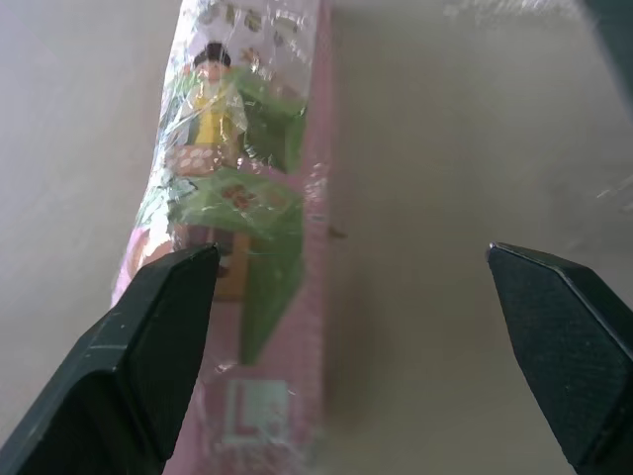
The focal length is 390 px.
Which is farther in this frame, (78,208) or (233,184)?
(78,208)

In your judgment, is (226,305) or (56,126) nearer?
(226,305)

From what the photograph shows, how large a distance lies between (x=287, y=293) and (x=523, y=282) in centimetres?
6.0

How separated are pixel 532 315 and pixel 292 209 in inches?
2.81

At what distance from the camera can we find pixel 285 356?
4.19 inches

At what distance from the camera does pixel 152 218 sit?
11.3cm

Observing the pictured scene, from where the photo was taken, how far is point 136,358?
0.060 meters

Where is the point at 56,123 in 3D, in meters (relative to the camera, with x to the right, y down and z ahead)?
(-0.124, -0.055, 0.184)

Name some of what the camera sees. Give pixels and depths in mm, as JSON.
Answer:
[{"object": "box", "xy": [248, 228], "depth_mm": 112}]

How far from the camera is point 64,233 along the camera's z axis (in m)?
0.159

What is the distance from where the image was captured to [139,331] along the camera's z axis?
62 mm

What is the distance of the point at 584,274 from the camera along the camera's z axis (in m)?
0.074

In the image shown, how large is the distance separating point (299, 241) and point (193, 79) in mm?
67

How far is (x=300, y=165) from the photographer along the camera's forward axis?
0.432 feet

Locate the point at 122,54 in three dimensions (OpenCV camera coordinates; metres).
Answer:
(-0.103, -0.098, 0.205)

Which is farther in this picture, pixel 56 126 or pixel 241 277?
pixel 56 126

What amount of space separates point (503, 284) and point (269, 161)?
77 millimetres

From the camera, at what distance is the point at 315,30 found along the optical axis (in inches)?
6.15
